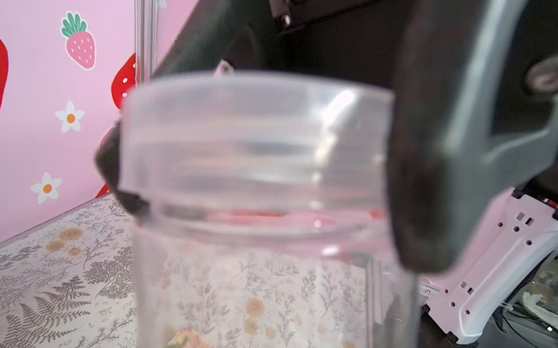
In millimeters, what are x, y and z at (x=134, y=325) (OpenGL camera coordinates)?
(-232, -229, -420)

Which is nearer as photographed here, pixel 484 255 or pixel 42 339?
pixel 484 255

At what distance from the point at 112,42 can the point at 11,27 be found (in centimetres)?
19.2

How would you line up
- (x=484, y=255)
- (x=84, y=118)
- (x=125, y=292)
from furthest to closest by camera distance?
(x=84, y=118) → (x=125, y=292) → (x=484, y=255)

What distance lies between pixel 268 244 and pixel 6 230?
2.282 ft

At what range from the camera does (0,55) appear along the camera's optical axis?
468 mm

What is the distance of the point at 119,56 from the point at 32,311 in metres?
0.526

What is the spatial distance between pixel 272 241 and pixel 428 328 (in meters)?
0.410

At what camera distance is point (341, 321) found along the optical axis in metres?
0.105

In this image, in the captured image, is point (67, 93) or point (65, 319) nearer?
point (65, 319)

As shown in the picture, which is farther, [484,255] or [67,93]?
[67,93]

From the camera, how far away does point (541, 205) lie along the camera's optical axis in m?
0.288

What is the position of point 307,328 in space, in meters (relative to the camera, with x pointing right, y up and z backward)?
(0.014, -0.070, -0.127)

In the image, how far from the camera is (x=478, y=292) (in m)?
0.323

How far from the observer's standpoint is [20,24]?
1.595 ft

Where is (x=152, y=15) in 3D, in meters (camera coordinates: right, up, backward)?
(-0.301, 0.347, -0.697)

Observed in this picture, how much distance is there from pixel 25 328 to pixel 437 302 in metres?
0.583

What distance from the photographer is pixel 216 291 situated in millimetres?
152

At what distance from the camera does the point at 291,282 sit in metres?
0.115

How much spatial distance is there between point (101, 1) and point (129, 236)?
0.462 m

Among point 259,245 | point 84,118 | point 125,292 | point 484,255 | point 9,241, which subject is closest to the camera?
point 259,245

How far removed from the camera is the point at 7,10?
467mm

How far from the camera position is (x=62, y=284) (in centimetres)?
45.5
